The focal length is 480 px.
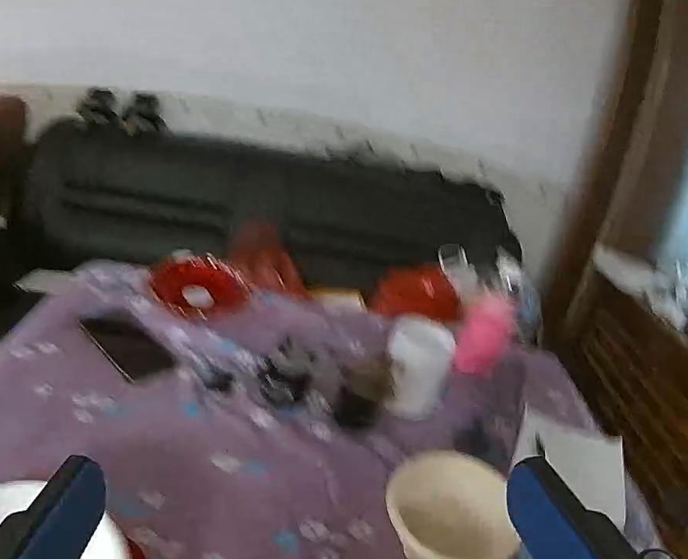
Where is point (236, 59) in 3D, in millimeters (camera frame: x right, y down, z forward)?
(-379, -819, 1602)

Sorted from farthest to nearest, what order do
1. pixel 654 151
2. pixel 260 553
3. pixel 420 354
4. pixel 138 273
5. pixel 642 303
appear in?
pixel 654 151
pixel 642 303
pixel 138 273
pixel 420 354
pixel 260 553

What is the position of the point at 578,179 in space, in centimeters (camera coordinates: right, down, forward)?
(104.2, -45.4, 190.9)

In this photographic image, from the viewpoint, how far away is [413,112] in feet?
5.74

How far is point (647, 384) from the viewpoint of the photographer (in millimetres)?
1118

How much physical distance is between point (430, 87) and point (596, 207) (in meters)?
0.78

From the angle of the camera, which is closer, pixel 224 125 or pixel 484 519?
pixel 484 519

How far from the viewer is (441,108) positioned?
1.75 metres

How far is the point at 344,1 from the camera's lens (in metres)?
1.55

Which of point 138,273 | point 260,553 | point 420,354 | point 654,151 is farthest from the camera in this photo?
point 654,151

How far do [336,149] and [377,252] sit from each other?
1.443 ft

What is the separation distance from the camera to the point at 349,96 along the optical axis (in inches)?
66.90

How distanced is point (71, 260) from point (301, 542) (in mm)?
1398

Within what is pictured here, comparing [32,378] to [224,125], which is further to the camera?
[224,125]

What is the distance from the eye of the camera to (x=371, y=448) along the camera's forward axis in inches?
20.81

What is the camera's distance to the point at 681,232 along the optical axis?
147.7 cm

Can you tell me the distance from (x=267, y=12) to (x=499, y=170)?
1093mm

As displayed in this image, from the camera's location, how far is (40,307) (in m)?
0.59

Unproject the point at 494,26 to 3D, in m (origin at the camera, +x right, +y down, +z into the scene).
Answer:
(0.605, -1.003, 1.631)

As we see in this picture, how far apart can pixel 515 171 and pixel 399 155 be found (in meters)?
0.50

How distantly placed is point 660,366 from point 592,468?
29.10 inches

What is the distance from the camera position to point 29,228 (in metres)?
1.38

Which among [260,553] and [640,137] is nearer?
[260,553]
